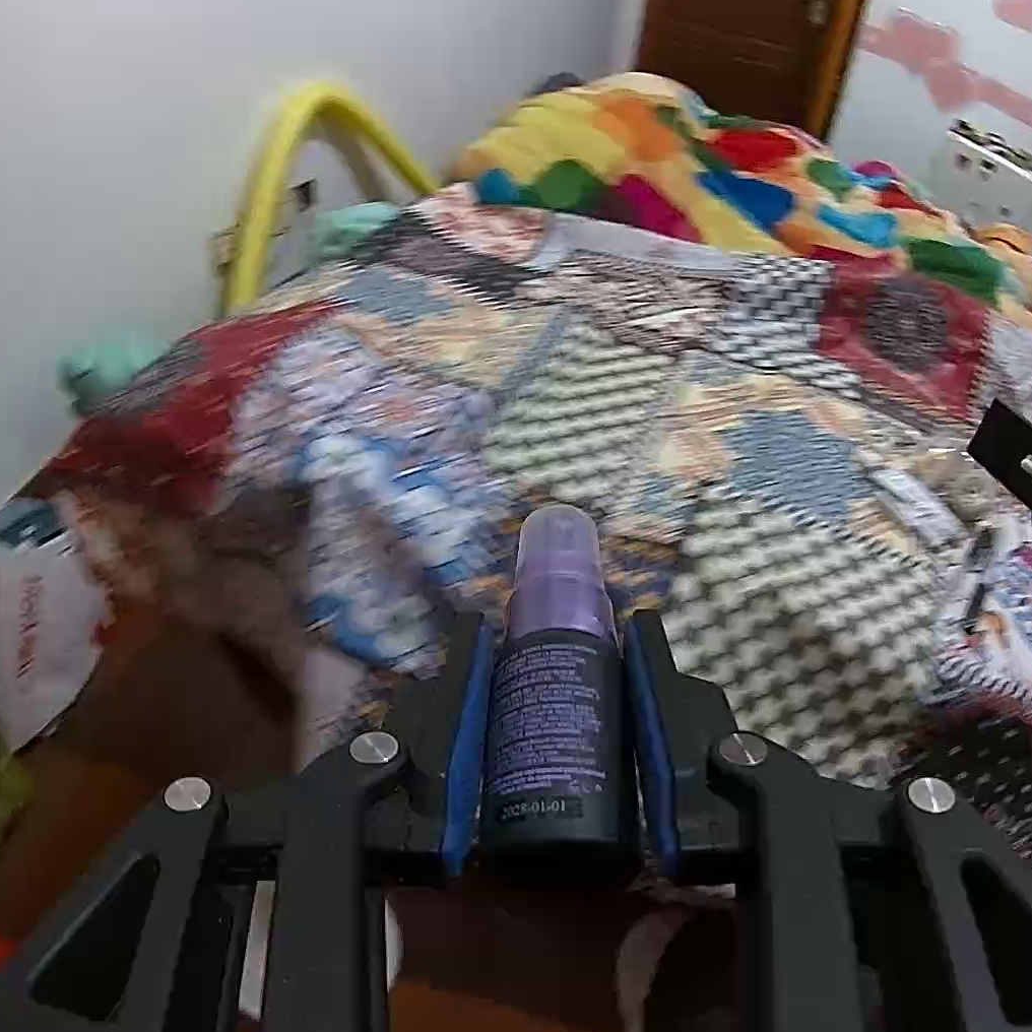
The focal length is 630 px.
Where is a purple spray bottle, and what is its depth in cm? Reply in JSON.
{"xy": [557, 797], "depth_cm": 8.3}
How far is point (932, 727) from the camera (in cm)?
34.2
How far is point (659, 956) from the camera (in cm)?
52.8
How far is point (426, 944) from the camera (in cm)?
55.8
